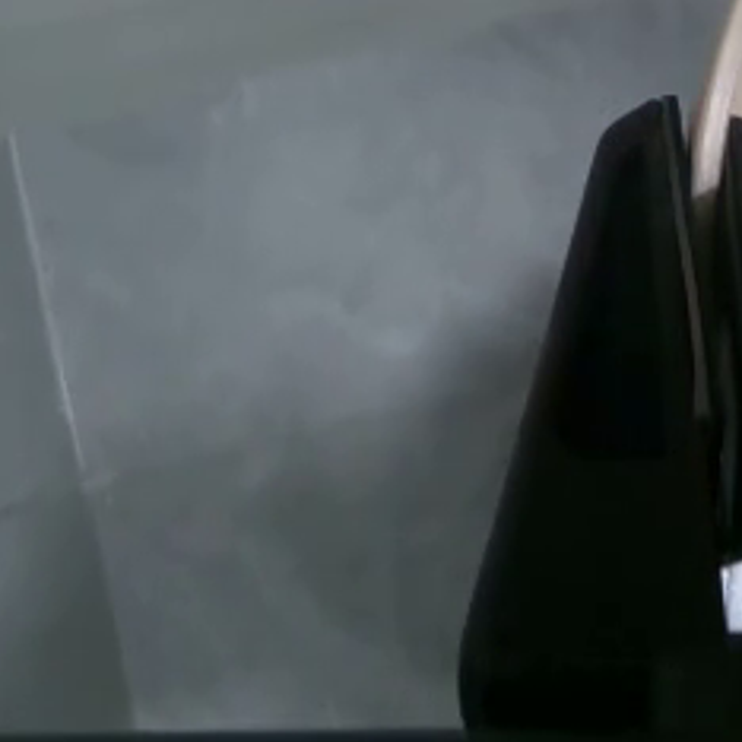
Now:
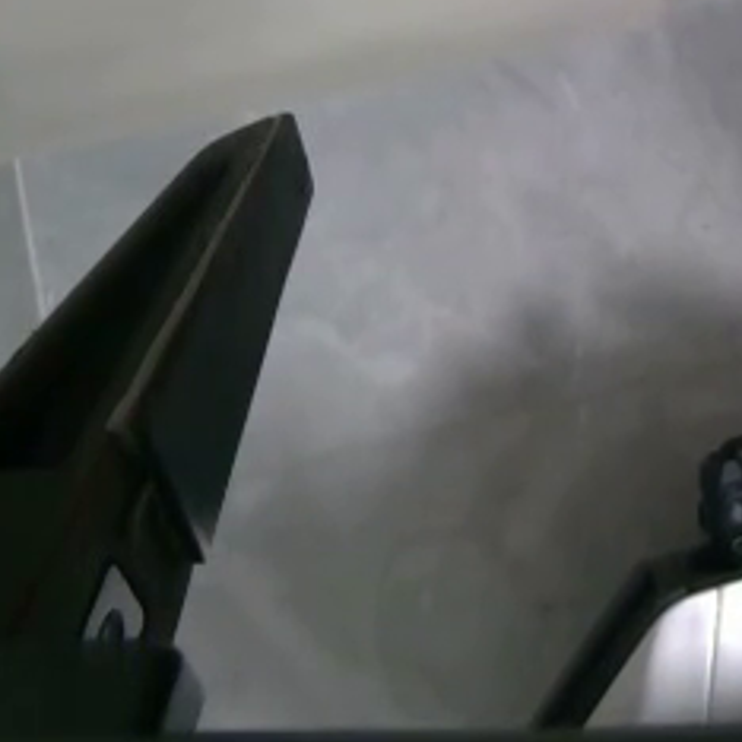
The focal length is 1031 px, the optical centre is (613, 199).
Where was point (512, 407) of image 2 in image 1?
[520, 378]
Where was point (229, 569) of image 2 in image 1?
[244, 542]
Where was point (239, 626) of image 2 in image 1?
[251, 599]
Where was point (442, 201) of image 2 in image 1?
[445, 170]
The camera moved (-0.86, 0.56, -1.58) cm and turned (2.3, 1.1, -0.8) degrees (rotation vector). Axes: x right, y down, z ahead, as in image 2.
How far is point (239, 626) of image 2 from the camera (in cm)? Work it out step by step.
In image 1: (251, 599)
Lens distortion: small
Corrected for the turn = (251, 599) rotated by (-2.3, -1.1, 0.8) degrees = (216, 645)
Disparity in x = 216 - 239 = -23 px
Pixels from centre = 216 - 613 = -397 px
Depth = (focal length × move right - pixels from centre × move ahead) / disparity = (1031 × (-0.86) - (-397) × (-1.58)) / (-23) = (-886.66 - 627.26) / (-23) = -1513.92 / (-23) = 65.8 cm
